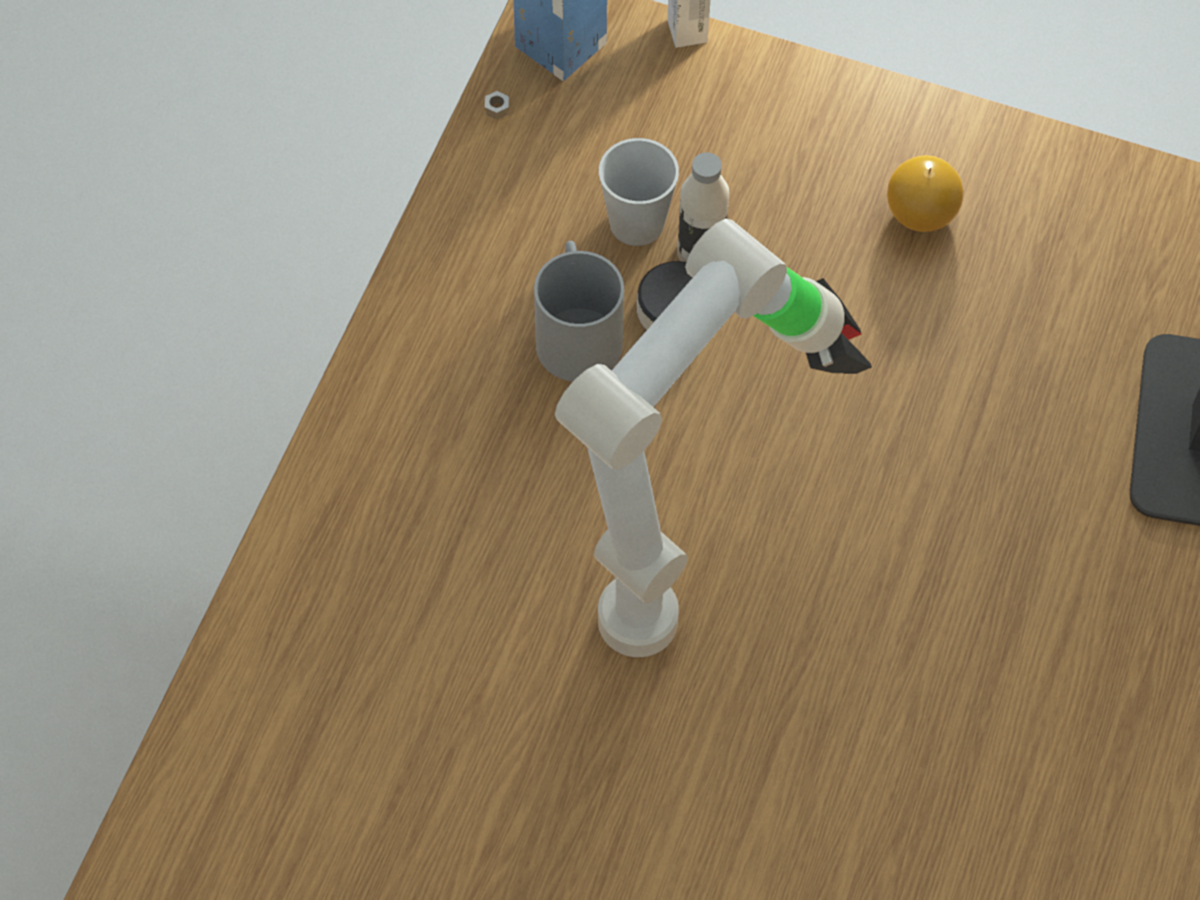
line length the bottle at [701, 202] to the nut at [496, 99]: 0.33 metres.
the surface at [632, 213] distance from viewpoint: 2.72 metres.
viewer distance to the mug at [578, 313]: 2.74 metres.
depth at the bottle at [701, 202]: 2.67 metres.
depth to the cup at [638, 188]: 2.80 metres.
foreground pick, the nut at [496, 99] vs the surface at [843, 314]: The surface at [843, 314].
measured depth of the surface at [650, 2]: 2.95 metres.
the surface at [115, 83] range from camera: 3.68 metres.
